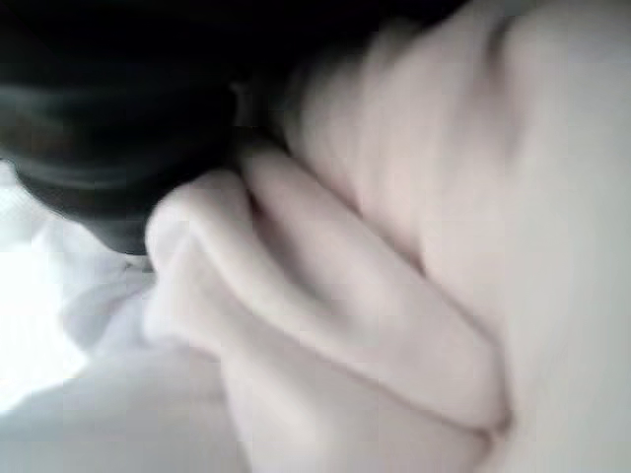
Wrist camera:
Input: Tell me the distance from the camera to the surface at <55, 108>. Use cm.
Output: 5.5cm, roughly.
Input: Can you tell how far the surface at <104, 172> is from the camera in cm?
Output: Around 6.5cm.
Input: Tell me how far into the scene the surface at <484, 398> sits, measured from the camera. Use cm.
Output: It's roughly 4.8cm from the lens.
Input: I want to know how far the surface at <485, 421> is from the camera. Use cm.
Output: The surface at <485, 421> sits about 4.9cm away.
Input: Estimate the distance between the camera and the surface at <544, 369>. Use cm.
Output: It's roughly 4.2cm from the lens.
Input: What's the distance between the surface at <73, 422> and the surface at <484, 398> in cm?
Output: Somewhere around 7.5cm.
